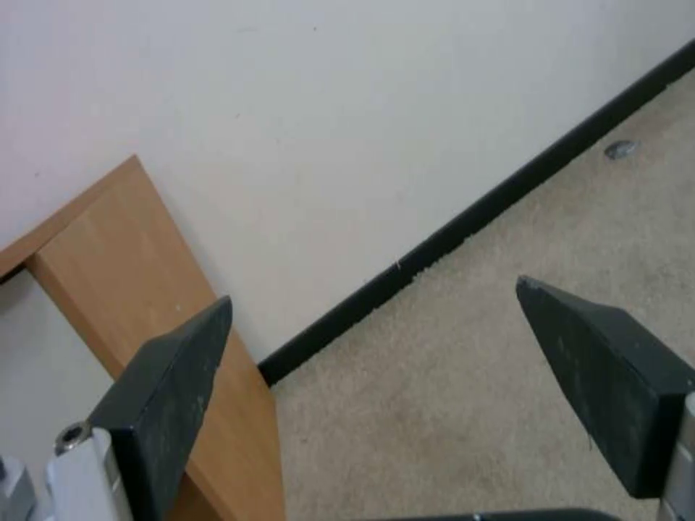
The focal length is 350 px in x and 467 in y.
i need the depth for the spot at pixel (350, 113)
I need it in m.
around 0.697 m
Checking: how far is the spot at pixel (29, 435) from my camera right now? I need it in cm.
around 34.2 cm
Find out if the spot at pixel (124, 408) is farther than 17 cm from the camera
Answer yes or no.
no
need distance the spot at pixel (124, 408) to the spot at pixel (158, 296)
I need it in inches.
around 17.4 in
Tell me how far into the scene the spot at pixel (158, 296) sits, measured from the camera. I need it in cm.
around 47.2 cm
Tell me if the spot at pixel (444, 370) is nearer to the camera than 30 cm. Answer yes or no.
no
